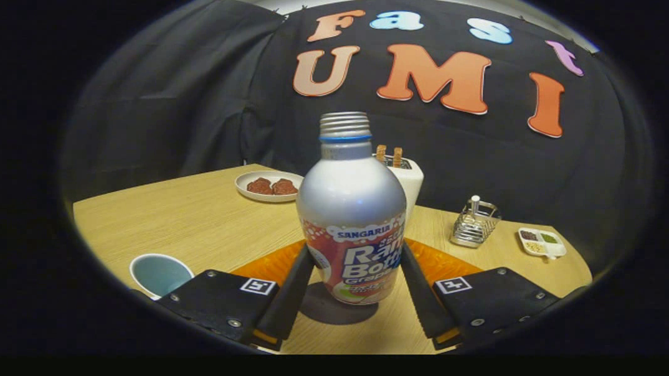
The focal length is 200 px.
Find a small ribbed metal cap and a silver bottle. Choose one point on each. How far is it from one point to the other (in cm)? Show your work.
Small ribbed metal cap: pixel (344, 124), depth ≈ 9.7 cm
Silver bottle: pixel (349, 200), depth ≈ 9.3 cm
Difference in the image plane ≈ 4.2 cm
Depth difference = 9.7 - 9.3 = 0.4 cm
Total distance = √(difference in the image plane² + depth difference²) = √(4.2² + 0.4²) = 4.2 cm
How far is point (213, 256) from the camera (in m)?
0.25
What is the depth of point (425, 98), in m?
0.62
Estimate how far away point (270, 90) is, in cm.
80.9
